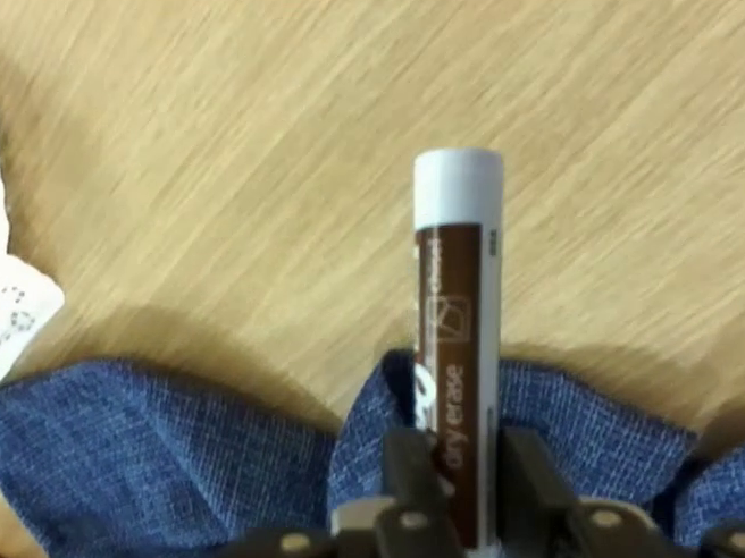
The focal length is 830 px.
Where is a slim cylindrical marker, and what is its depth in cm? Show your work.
Location: (455, 311)
Opposite edges: (415, 370), (497, 370)
Size in pixels = 497 - 415 = 82 px
Real size ≈ 1.6 cm
Depth = focal length × real size / size in pixels = 830 × 1.6 / 82 = 16.2 cm
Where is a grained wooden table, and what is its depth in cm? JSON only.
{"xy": [232, 153], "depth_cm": 30.0}
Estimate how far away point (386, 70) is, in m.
0.27
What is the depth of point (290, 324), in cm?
32.8
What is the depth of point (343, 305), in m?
0.32
